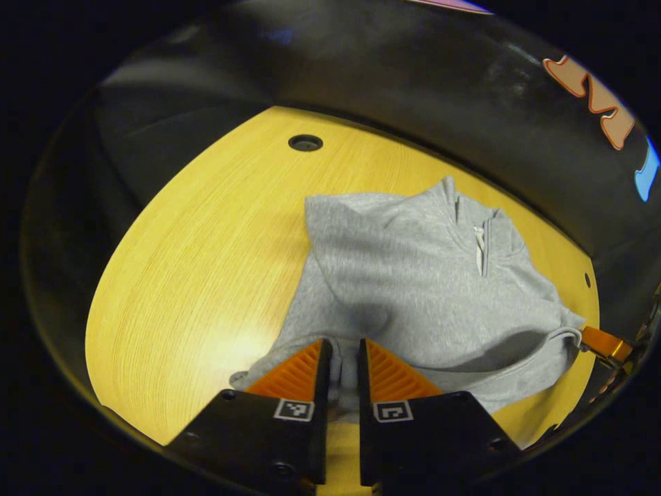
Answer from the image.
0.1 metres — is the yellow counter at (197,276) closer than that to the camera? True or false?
false
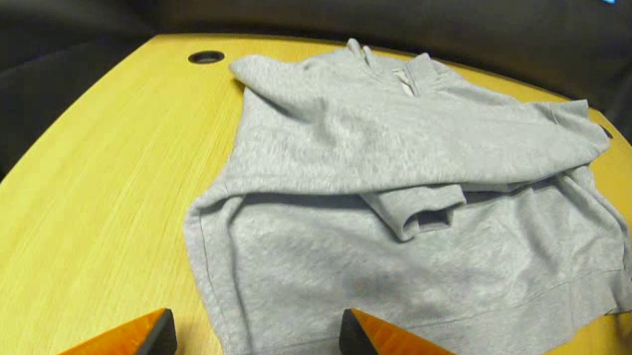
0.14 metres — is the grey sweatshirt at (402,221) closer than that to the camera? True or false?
false
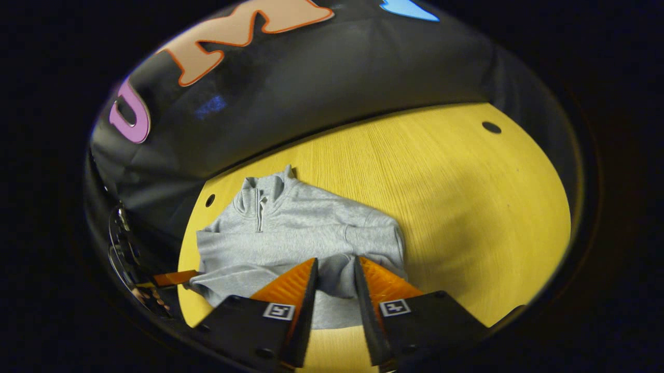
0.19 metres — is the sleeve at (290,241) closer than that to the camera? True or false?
false
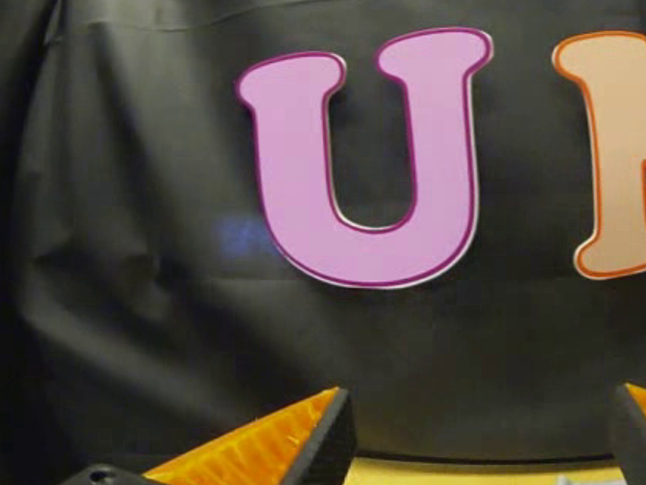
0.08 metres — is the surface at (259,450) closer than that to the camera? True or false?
false
